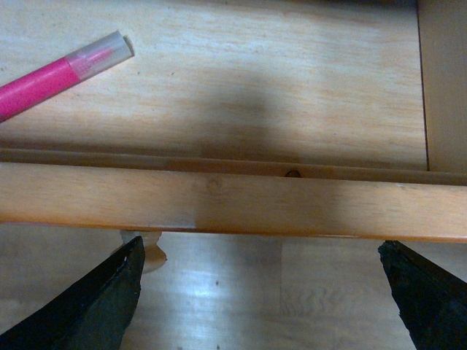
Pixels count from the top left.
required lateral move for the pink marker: left
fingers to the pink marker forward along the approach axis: 109 mm
